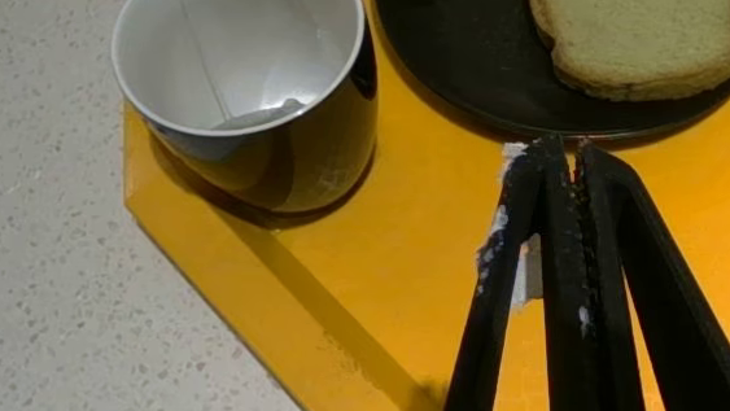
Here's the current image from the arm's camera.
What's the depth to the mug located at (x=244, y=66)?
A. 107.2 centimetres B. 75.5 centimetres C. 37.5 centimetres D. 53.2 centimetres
C

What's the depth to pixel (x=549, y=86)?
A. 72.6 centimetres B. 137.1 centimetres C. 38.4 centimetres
C

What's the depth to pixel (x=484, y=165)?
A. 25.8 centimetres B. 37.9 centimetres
B

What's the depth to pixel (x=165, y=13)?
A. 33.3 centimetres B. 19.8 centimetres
A

